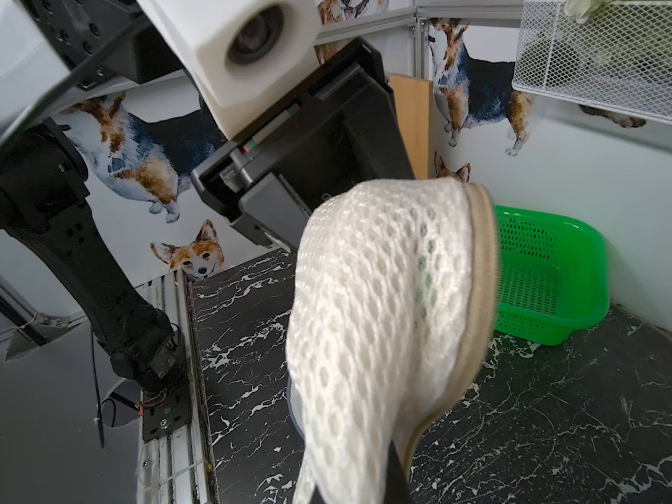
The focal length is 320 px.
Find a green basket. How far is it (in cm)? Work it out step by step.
Position in the image: (552, 249)
Edges: (552, 214), (552, 345)
Span in pixels = 345 − 214 = 131 px
True span ≈ 24.9 cm
Distance from the camera = focal length × true span / span in pixels = 320 × 24.9 / 131 = 60.8 cm
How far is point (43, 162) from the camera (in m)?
0.334
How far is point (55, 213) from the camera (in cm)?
35.5
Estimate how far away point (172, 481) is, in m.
0.457
